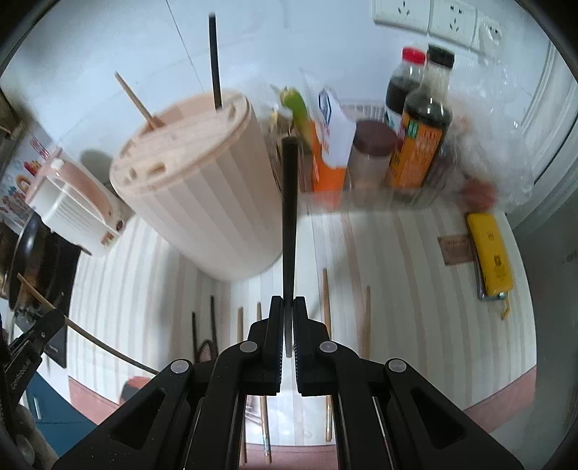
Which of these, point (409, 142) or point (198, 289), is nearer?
point (409, 142)

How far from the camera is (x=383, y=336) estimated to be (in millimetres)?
250

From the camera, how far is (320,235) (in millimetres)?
321

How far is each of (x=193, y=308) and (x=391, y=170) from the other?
1.137 feet

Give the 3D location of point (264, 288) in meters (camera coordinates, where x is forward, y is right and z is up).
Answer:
(0.298, -0.032, -0.058)

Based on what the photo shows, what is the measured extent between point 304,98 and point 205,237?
0.214 m

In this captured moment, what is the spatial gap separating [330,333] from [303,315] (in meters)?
0.186

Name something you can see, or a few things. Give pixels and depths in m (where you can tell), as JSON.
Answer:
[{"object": "black chopstick", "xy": [289, 216]}, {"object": "holder", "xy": [195, 173], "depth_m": 0.133}, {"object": "bottles", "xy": [422, 119], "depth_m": 0.190}, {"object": "tan stick", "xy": [139, 103], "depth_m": 0.159}]

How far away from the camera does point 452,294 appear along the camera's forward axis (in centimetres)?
25.4

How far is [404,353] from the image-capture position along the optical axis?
0.235 metres

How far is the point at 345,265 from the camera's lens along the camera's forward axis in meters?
0.297

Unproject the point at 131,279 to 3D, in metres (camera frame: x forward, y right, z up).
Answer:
(0.332, -0.286, -0.063)

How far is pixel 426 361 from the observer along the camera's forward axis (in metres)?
0.223

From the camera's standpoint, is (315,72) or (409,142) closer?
(409,142)

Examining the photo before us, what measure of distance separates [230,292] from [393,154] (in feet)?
0.978

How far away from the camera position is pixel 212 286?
1.011 ft

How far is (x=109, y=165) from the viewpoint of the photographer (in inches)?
14.42
